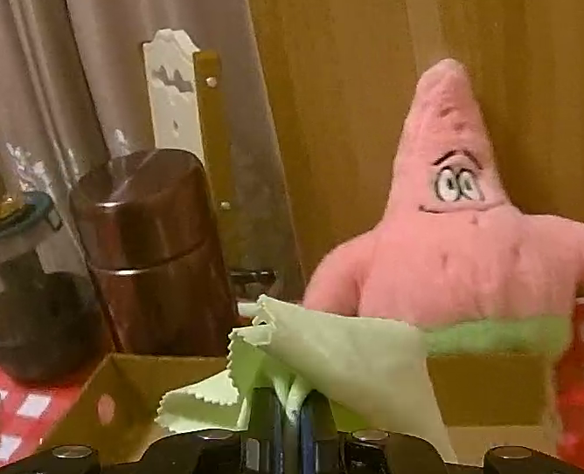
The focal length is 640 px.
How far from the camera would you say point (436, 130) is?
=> Roughly 46.4 cm.
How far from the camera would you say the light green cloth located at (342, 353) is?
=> Roughly 14.4 cm.
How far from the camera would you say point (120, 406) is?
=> Roughly 49.3 cm.
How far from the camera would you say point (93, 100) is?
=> Roughly 156.1 cm.
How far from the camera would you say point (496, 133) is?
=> Roughly 49.6 cm.
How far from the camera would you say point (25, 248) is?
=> Roughly 52.4 cm.
